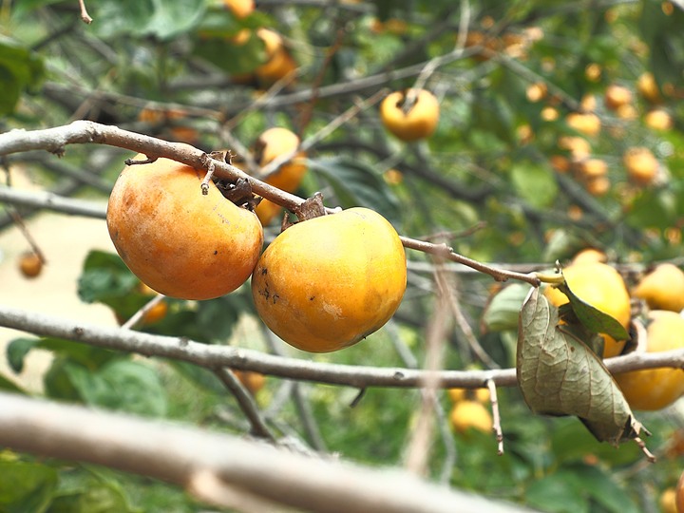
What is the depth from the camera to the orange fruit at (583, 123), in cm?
190.5
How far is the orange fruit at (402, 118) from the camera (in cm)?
120.6
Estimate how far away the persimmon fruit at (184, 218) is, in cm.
54.6
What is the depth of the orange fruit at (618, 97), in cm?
218.4
